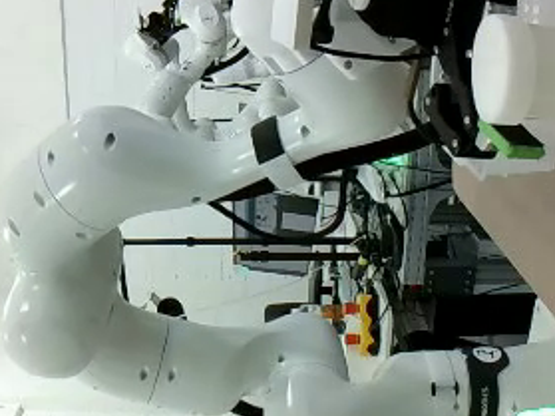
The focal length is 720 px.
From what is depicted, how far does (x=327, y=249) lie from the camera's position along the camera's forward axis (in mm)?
2734

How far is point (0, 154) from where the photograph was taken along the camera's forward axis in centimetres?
449.0

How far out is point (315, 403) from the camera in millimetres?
778

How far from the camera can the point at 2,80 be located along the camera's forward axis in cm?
432.5

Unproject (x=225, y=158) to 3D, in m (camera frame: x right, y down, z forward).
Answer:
(-0.048, -0.047, 0.674)

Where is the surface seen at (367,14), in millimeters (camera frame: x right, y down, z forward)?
(56, -120, 435)

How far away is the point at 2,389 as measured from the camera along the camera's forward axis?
12.529 feet

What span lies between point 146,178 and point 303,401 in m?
0.310

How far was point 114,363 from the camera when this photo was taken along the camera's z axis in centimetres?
79.3

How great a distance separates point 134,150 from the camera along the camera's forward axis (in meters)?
0.655

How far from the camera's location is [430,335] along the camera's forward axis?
2439 mm

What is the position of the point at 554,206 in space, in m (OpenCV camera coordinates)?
(0.258, -0.004, 0.637)

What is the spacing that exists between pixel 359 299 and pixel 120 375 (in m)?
1.381

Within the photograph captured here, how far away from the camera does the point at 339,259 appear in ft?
8.955

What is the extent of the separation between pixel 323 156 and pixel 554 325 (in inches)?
18.73
